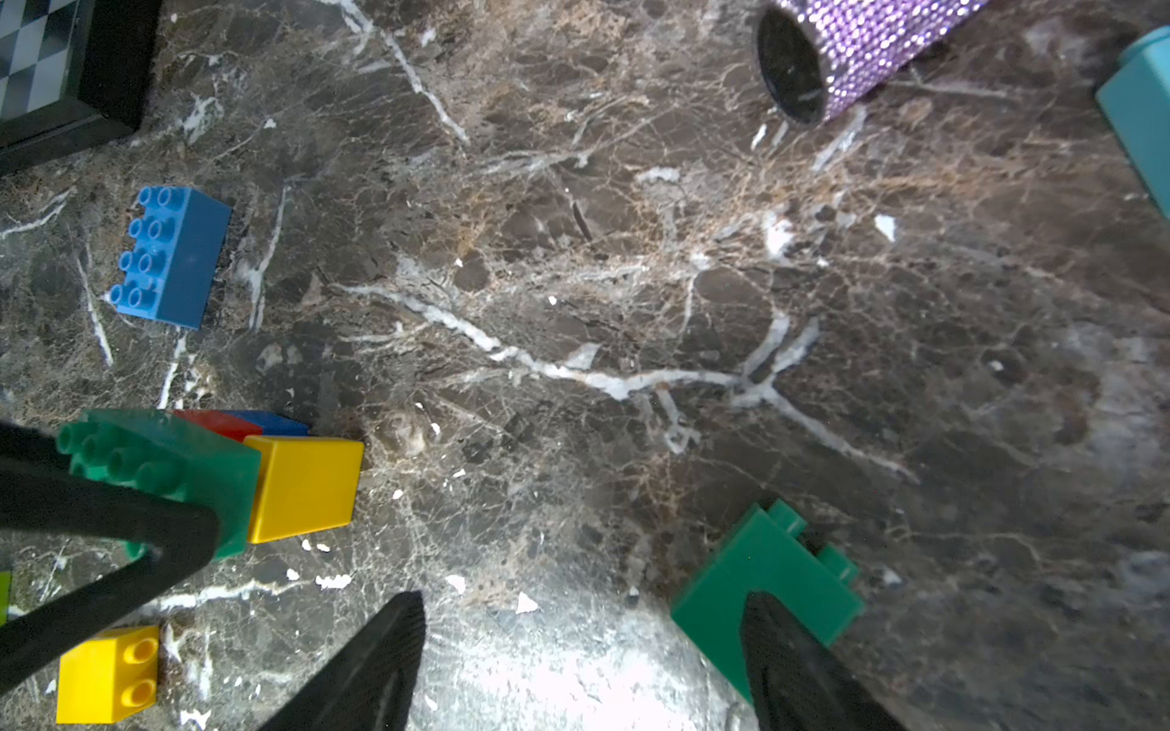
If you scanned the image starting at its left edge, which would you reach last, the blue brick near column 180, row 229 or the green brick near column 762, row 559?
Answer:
the green brick
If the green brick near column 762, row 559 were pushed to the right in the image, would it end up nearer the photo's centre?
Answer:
no
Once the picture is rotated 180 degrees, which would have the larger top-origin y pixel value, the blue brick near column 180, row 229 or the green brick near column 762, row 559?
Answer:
the blue brick
